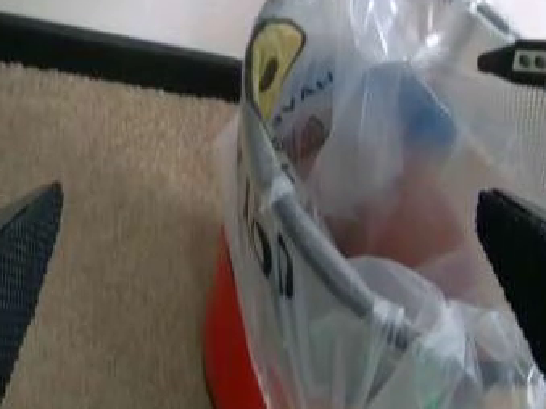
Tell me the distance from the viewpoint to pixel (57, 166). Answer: around 0.522 meters
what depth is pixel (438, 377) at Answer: around 0.247 meters
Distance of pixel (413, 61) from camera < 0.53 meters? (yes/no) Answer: yes
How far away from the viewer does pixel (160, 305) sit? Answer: around 0.487 meters
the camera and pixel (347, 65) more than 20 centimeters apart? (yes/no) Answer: yes
